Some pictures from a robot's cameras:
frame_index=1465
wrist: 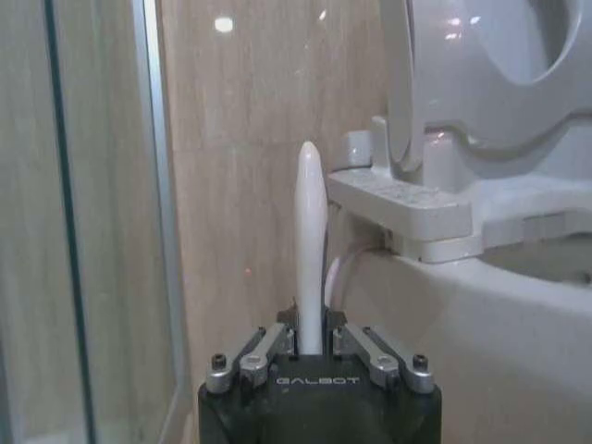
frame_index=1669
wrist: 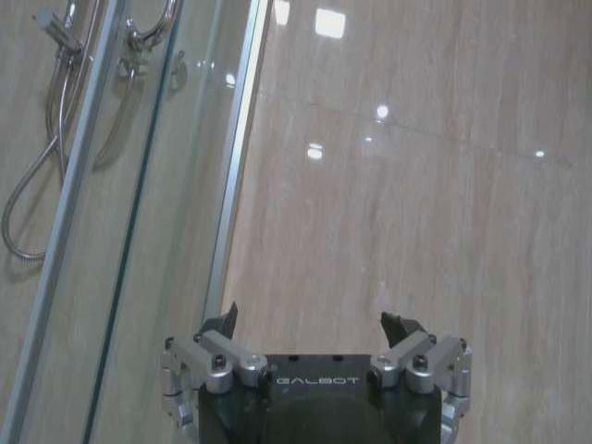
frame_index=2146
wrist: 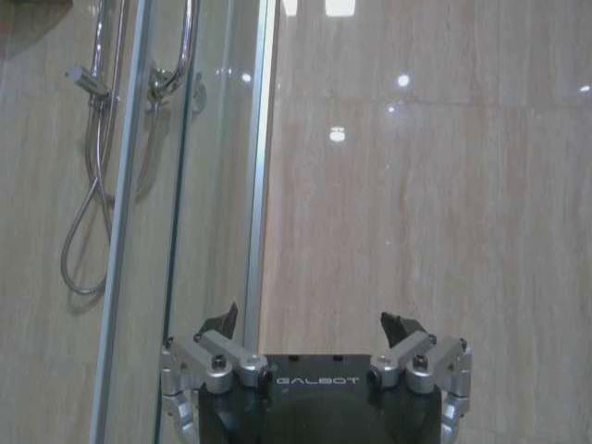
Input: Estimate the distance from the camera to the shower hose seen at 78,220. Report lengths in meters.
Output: 0.759
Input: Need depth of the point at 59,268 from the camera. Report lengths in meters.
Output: 0.792
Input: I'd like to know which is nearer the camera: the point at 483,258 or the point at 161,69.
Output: point at 161,69
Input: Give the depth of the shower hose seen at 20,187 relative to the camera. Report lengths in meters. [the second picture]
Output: 0.681
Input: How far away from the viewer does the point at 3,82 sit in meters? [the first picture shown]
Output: 0.231
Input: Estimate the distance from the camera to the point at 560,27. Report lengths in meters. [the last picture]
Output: 0.727
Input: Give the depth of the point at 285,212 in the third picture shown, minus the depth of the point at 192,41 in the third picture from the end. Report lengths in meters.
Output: 0.115
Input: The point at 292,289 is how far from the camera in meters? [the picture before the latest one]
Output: 0.700
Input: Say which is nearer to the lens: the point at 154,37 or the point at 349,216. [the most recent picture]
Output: point at 154,37
